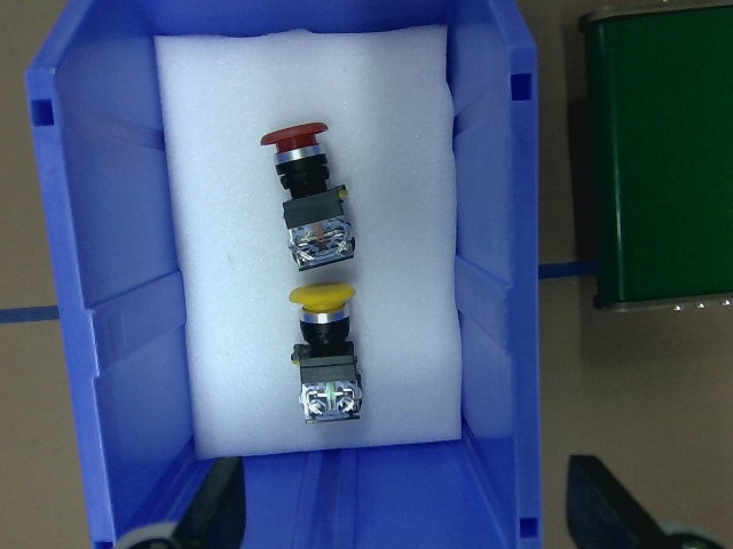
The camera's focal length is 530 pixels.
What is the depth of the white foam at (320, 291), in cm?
32.6
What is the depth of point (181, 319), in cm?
32.2
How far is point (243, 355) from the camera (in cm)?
33.6
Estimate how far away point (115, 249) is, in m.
0.25
